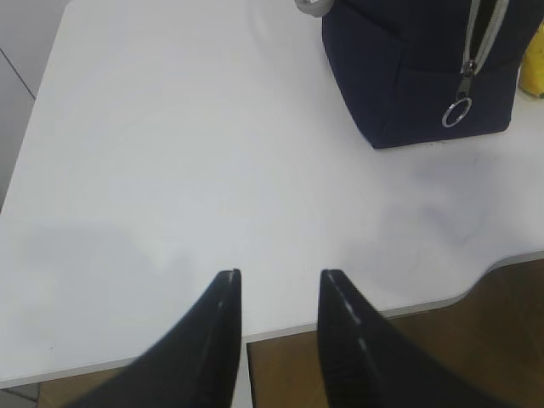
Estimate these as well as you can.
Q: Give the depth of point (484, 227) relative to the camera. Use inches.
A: 13.9 in
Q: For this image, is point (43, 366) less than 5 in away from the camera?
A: no
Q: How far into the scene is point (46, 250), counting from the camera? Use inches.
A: 14.6 in
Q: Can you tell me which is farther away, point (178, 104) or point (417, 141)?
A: point (178, 104)
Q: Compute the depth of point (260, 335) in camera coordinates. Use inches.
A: 12.2 in
